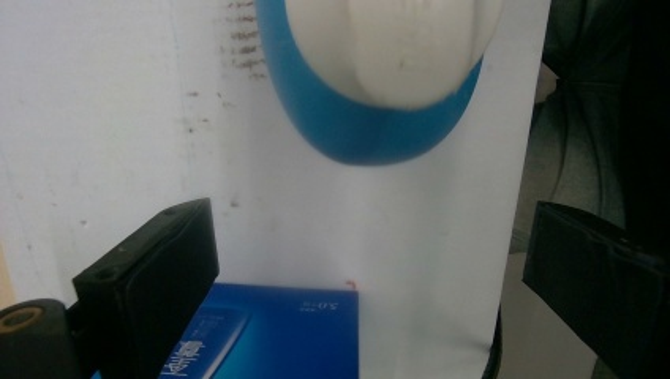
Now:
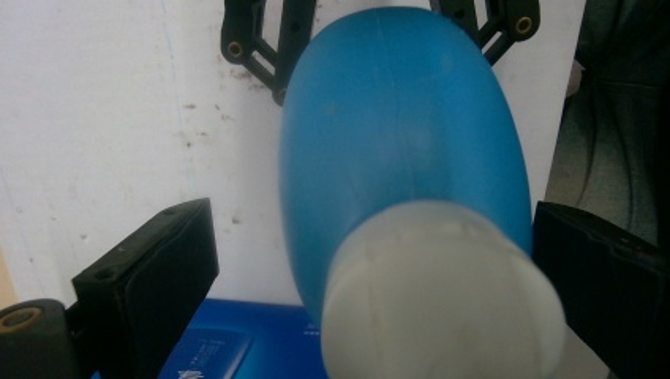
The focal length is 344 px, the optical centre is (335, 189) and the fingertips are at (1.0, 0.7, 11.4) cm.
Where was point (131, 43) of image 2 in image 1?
[139, 34]
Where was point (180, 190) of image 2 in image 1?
[182, 174]
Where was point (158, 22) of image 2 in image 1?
[165, 15]
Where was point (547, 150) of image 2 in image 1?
[521, 140]
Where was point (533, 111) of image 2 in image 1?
[507, 98]
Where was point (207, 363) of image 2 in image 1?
[208, 335]
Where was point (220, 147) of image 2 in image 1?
[221, 133]
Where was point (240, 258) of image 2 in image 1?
[239, 241]
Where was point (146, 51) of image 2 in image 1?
[152, 41]
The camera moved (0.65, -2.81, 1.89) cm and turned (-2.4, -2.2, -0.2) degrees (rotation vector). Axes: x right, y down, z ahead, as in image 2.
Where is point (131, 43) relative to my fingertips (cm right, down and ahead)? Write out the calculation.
Same point in image 1: (139, 34)
Lens distortion: small
Corrected for the turn = (139, 34) rotated by (2.4, 2.2, 0.2) degrees = (153, 19)
Parallax in y = 19 - 43 = -24 px
Pixels from centre = 19 - 189 = -170 px
Depth = (focal length * move down - pixels from centre * move ahead) / parallax = (344 * (-2.81) - (-170) * 1.89) / (-24) = (-966.64 - (-321.3)) / (-24) = -645.34 / (-24) = 26.9 cm
Right of the camera ~ -16.1 cm
Down from the camera ~ -11.6 cm
Offset = (right, down, depth) - fingertips = (-16.1, -11.6, 26.9) - (1.0, 0.7, 11.4) = (-17.1, -12.3, 15.5) cm
Between the fingers? no
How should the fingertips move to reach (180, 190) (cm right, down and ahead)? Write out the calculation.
Same point in image 1: (182, 174)
Lens distortion: small
Corrected for the turn = (182, 174) rotated by (2.4, 2.2, 0.2) degrees = (197, 159)
Parallax in y = 159 - 190 = -31 px
Pixels from centre = 159 - 189 = -30 px
Depth = (focal length * move down - pixels from centre * move ahead) / parallax = (344 * (-2.81) - (-30) * 1.89) / (-31) = (-966.64 - (-56.7)) / (-31) = -909.94 / (-31) = 29.4 cm
Right of the camera = (x - centre x) * depth / focal length = (180 - 335) * 29.4 / 344 = -13.2 cm
Down from the camera = (y - centre y) * depth / focal length = (190 - 189) * 29.4 / 344 = 0.1 cm
Offset = (right, down, depth) - fingertips = (-13.2, 0.1, 29.4) - (1.0, 0.7, 11.4) = (-14.2, -0.6, 18.0) cm
Between the fingers? no
